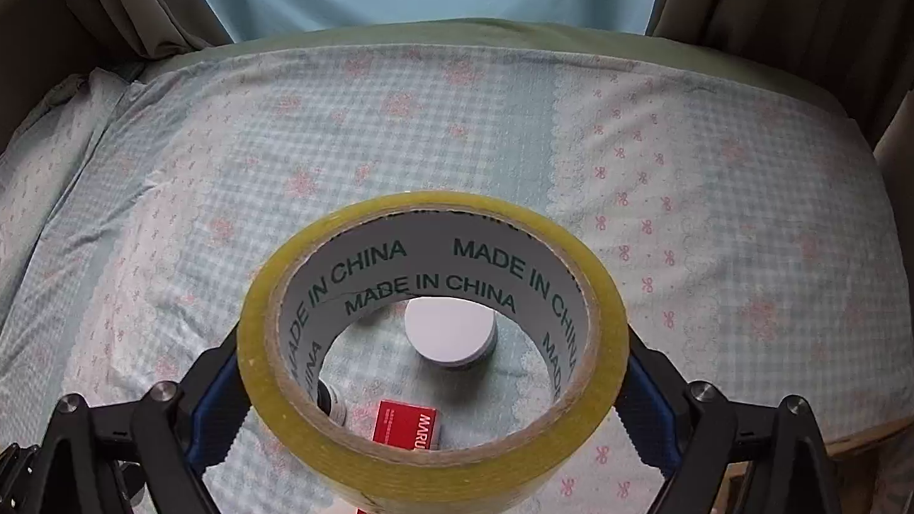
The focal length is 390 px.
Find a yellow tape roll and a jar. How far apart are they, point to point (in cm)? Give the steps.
Yellow tape roll: at (430, 465), depth ≈ 6.1 cm
Jar: at (451, 332), depth ≈ 27.4 cm
Gap in the image plane ≈ 4.9 cm
Depth gap = 27.4 − 6.1 = 21.3 cm
Straight-line distance = √(gap in the image plane² + depth gap²) = √(4.9² + 21.3²) = 21.9 cm
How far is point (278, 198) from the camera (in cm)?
43.8
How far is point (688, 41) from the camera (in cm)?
51.6
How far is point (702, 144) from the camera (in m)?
0.373
